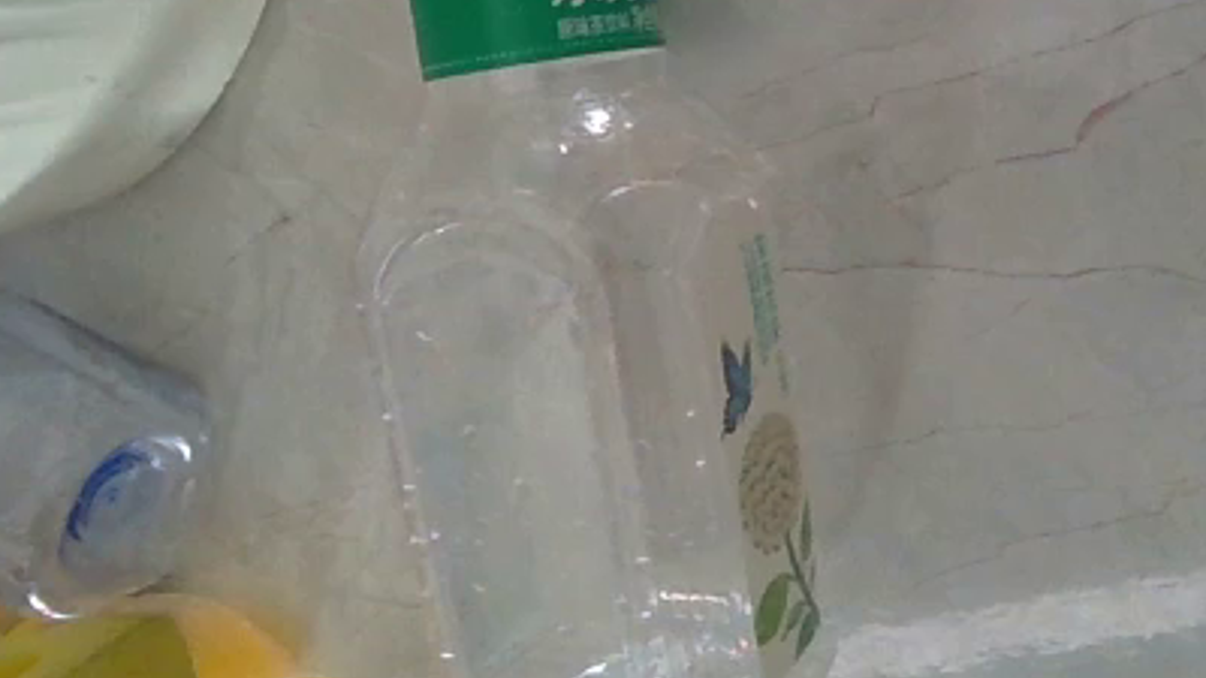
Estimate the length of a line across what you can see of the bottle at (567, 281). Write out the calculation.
True size: about 6.4 cm
Edges: (365, 307), (772, 256)
Size in the image = sqrt((772 - 365)^2 + (307 - 256)^2) = 410 px
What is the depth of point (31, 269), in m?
0.29
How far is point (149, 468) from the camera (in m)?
0.26
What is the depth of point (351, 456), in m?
0.27
